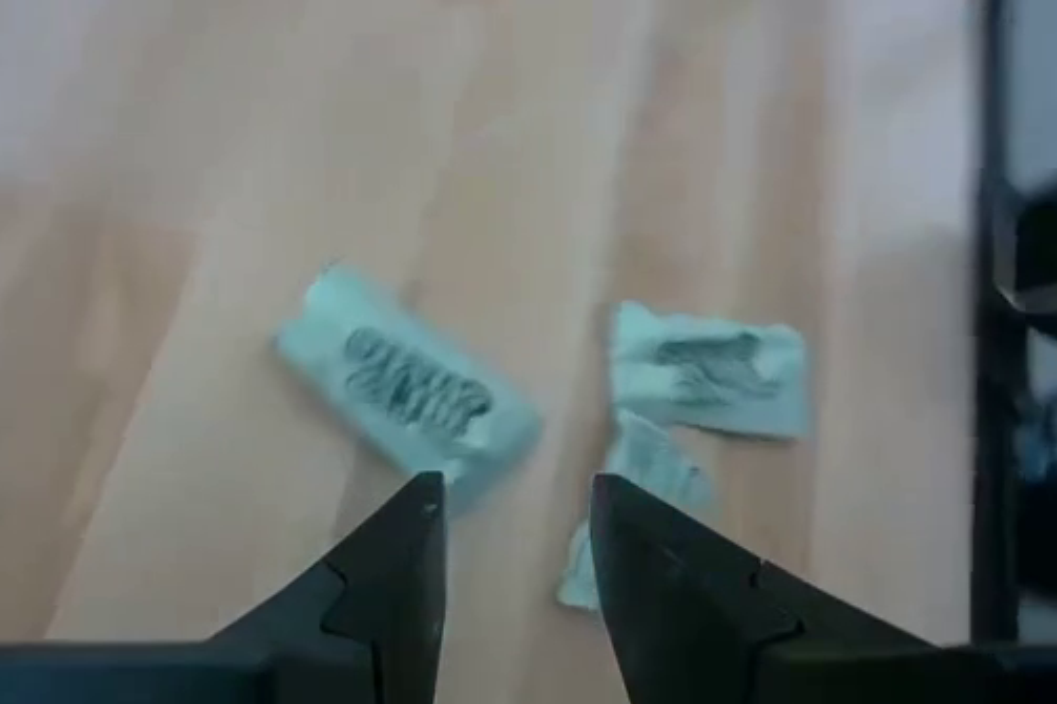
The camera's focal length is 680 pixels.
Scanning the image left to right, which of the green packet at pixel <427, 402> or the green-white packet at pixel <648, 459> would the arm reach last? the green-white packet
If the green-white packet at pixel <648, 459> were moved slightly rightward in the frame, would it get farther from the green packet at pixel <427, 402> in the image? yes
